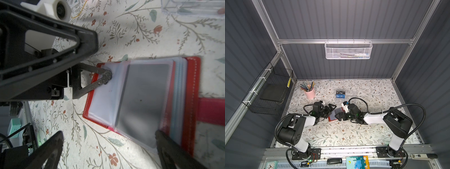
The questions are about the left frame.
For the fingertips to meet the dark card at (x=145, y=94), what sideways, vertical and forward/back shift is required, in mm?
=> right: 43 / up: 22 / forward: 39
